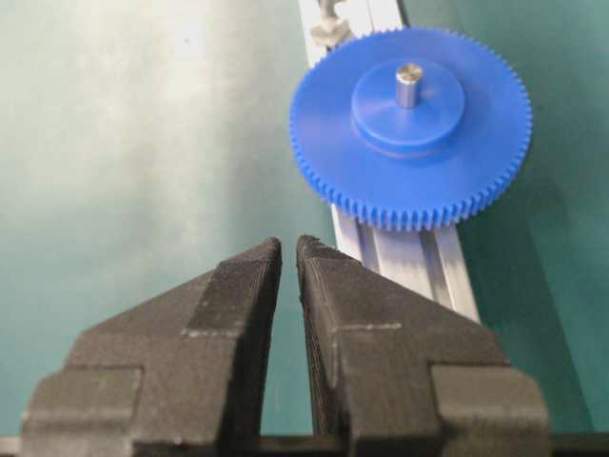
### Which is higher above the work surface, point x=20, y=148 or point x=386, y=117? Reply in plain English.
The one that's higher is point x=386, y=117.

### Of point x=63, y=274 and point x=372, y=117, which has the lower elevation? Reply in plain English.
Of point x=63, y=274 and point x=372, y=117, point x=63, y=274 is lower.

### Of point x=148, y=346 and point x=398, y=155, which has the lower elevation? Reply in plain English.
The one that's lower is point x=398, y=155.

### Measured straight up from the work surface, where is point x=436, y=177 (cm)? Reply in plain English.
Relative to the work surface, the height of point x=436, y=177 is 5.0 cm.

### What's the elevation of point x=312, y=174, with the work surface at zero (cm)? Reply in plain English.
Point x=312, y=174 is 4.8 cm above the work surface.

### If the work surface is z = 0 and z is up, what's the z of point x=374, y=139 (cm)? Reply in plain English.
Measured up from the work surface, point x=374, y=139 is at 5.8 cm.

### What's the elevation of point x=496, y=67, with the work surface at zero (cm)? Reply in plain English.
Point x=496, y=67 is 5.1 cm above the work surface.

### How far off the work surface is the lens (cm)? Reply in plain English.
The camera is 29.7 cm above the work surface.

